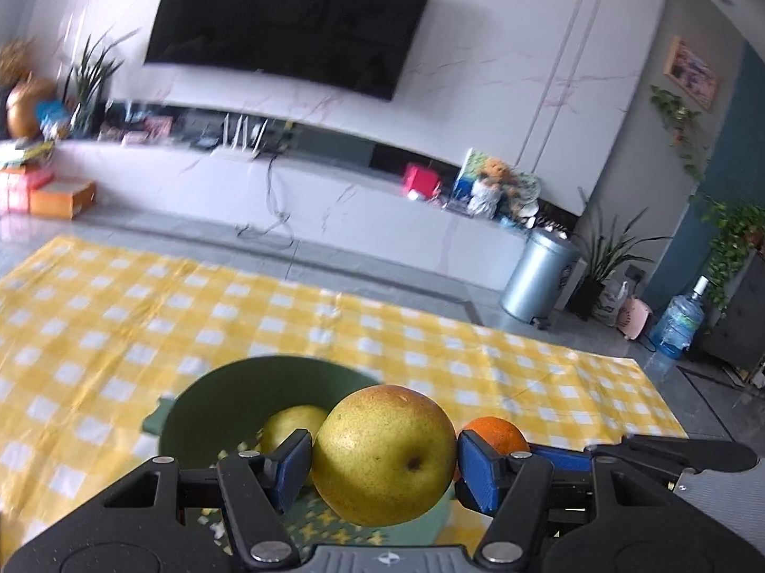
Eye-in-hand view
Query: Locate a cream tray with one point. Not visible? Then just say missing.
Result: missing
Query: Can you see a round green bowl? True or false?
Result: True
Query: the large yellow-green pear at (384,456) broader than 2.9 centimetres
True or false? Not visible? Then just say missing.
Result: True
